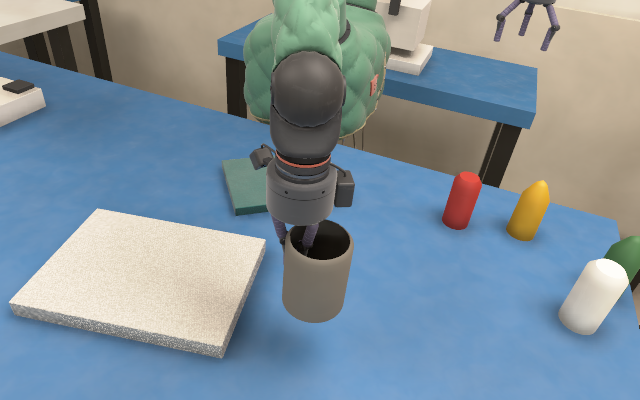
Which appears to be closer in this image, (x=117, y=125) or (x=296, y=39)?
(x=296, y=39)

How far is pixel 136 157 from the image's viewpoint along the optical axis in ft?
3.426

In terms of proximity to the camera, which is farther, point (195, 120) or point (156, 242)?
point (195, 120)

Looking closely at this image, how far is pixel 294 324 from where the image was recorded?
712 millimetres

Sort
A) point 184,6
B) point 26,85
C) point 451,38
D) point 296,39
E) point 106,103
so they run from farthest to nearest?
point 184,6 → point 451,38 → point 106,103 → point 26,85 → point 296,39

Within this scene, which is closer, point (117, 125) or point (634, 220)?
point (117, 125)

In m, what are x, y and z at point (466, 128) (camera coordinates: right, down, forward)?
(0.704, -0.343, 2.211)

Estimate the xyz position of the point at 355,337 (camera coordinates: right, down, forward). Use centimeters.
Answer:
(5.4, 21.0, 70.2)

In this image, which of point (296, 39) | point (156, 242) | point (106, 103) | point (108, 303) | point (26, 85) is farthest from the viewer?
point (106, 103)

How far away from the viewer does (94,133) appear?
111.2 centimetres

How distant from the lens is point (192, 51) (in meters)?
2.562

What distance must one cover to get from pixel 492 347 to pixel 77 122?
106.0 centimetres

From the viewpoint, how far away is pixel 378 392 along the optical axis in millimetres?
633

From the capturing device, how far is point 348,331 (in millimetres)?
710

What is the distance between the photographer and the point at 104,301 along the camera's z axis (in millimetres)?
678

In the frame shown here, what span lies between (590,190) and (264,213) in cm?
184.1

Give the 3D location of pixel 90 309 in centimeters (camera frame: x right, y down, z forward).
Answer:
(-33.2, 15.8, 66.5)

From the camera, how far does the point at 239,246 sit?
31.38 inches

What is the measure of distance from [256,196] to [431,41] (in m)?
1.466

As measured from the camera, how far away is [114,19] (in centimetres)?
264.5

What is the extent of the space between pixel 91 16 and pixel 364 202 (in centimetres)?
201.3

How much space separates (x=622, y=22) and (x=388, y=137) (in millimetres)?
1080

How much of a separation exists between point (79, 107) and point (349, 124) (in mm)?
710
